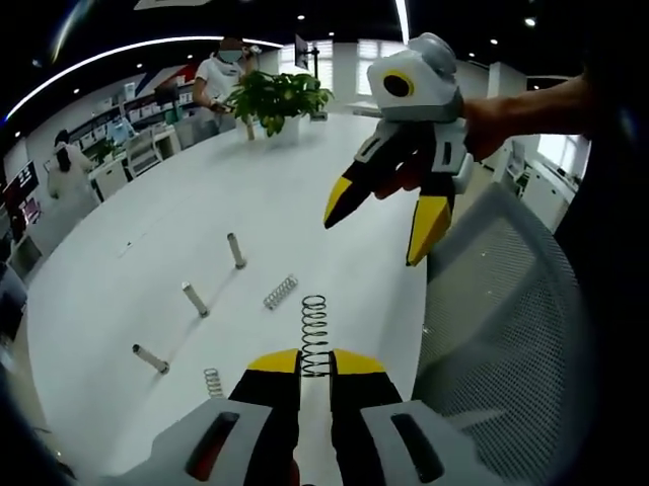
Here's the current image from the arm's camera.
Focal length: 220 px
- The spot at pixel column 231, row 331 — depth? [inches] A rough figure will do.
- Roughly 9 in
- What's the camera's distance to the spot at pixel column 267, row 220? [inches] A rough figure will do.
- Roughly 15 in
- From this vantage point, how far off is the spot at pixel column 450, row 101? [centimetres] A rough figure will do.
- Roughly 11 cm
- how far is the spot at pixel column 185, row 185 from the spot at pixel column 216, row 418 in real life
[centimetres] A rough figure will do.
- Roughly 67 cm
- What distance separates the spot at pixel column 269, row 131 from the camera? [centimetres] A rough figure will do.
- Roughly 66 cm
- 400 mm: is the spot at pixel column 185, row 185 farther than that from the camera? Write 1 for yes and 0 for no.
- 1
